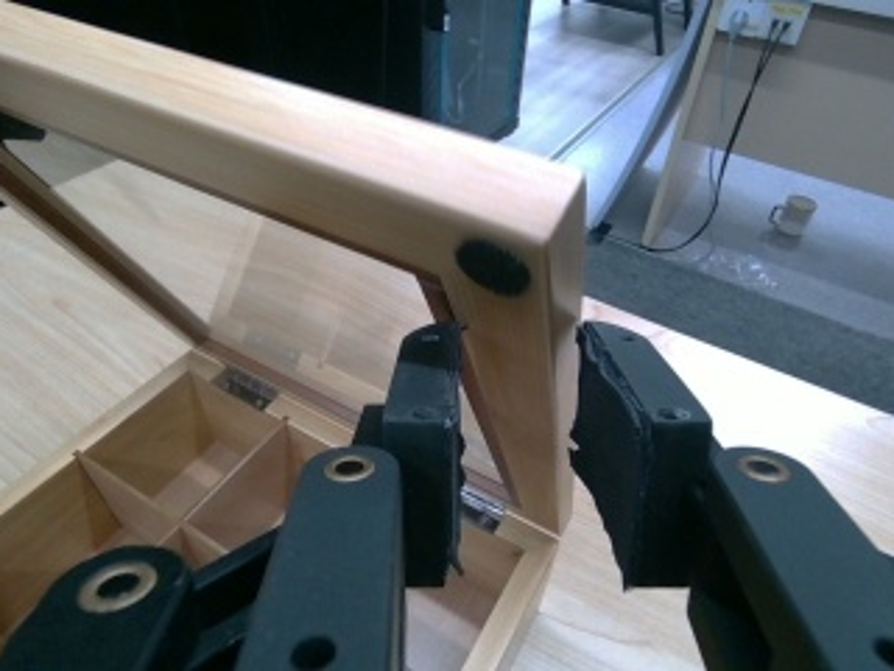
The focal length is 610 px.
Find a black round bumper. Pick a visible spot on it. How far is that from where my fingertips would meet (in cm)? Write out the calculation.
Where the fingertips would meet: pixel (518, 370), depth ≈ 11.2 cm
Black round bumper: pixel (490, 264), depth ≈ 8.9 cm
Forward = object depth − fingertip depth = 8.9 − 11.2 = -2.3 cm
Right of the fingertips ≈ -0.6 cm
Down from the fingertips ≈ -1.7 cm
Total distance = √(forward² + right² + down²) = √((-2.3)² + (-0.6)² + (-1.7)²) = 2.9 cm
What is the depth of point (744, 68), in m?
1.357
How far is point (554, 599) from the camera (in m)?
0.326
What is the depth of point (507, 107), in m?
2.074
